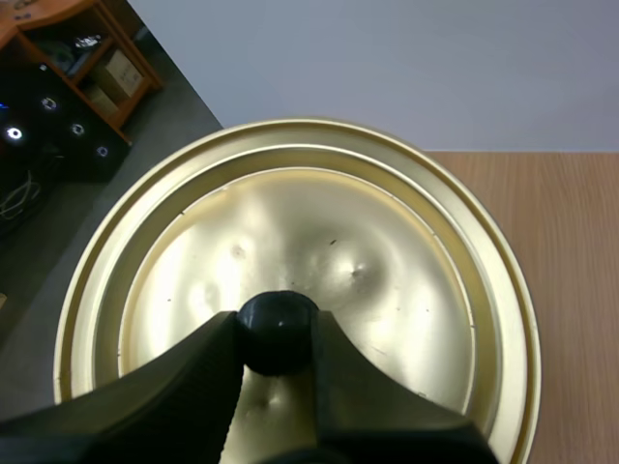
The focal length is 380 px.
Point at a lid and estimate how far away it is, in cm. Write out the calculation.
Position in the image: (332, 212)
Opposite edges: (88, 246), (531, 307)
Apparent size = √((531 − 88)² + (307 − 246)²) = 447 px
Physical size ≈ 16.4 cm
Depth = focal length × physical size / apparent size = 380 × 16.4 / 447 = 13.9 cm
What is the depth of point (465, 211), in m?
0.141
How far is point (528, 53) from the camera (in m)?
0.353
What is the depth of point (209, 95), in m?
0.528
